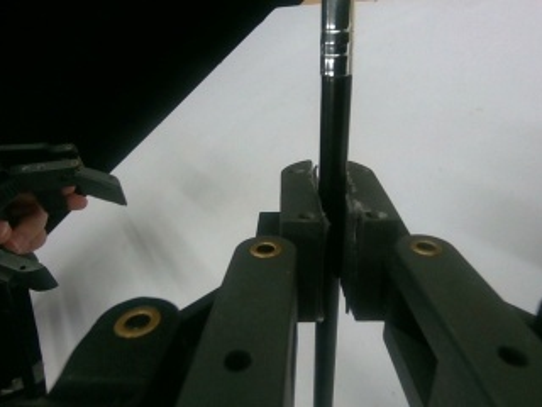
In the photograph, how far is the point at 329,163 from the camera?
91 mm

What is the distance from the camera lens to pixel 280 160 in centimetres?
32.7

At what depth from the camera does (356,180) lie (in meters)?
0.10

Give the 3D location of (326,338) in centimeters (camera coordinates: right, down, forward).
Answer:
(1.6, 3.9, 10.6)

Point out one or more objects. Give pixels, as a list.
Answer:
- silver band (336, 55)

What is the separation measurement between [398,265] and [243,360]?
37 mm

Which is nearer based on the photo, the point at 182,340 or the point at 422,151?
the point at 182,340

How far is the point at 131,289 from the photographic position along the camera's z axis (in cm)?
33.5

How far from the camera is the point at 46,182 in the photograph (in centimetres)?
29.0

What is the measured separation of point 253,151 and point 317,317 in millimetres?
282

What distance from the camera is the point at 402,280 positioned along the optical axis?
70 mm

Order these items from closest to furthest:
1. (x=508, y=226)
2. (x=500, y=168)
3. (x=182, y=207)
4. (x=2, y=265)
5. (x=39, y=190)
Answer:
(x=508, y=226) < (x=500, y=168) < (x=2, y=265) < (x=39, y=190) < (x=182, y=207)

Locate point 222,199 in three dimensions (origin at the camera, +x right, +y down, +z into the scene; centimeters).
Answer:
(-4.3, -0.4, 33.8)

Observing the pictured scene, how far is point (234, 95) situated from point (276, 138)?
0.428 feet

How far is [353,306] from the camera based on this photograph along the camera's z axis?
0.280ft

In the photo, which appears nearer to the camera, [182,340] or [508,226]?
[182,340]

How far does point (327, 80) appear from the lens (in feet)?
0.28

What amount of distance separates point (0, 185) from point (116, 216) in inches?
6.13
